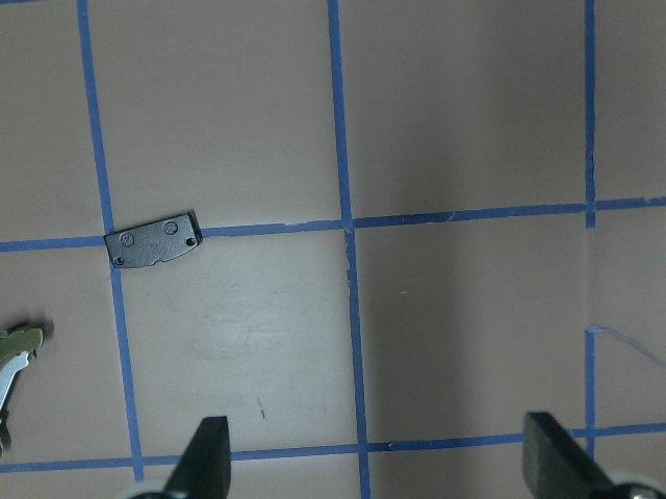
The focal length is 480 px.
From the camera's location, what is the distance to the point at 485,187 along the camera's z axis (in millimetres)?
479

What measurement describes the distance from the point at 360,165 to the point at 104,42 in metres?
0.27

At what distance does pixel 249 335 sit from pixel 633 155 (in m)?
0.42

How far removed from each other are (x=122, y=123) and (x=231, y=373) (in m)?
0.28

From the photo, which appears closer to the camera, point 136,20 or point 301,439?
point 136,20

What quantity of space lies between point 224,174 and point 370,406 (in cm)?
28.4

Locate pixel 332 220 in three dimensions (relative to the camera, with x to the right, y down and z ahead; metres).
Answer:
(-0.005, -0.028, 0.483)

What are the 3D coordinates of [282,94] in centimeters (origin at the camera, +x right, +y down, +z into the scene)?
(-5.4, -15.1, 46.8)

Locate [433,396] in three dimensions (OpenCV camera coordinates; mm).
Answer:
(100, 155, 504)

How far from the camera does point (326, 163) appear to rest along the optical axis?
0.48m

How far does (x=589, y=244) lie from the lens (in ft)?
1.59

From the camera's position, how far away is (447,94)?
0.47 meters

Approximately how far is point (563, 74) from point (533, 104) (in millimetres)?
40

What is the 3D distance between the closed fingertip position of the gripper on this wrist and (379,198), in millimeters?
339

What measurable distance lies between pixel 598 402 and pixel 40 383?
0.59 meters

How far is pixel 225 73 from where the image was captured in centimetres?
46.6

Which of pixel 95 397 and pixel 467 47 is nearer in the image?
pixel 467 47

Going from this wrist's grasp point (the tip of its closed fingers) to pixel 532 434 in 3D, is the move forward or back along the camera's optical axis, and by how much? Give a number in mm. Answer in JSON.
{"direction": "back", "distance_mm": 23}

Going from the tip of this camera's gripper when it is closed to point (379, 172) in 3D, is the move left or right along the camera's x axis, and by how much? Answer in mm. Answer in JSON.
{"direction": "right", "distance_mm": 29}

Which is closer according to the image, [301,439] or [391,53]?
[391,53]

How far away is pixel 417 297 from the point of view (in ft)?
1.61

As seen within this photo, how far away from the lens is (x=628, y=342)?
19.57 inches

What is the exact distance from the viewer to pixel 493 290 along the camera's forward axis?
0.49 meters

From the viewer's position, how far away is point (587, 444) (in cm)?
51.0

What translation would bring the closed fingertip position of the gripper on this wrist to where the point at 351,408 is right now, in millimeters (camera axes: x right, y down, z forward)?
(2, 109, 346)
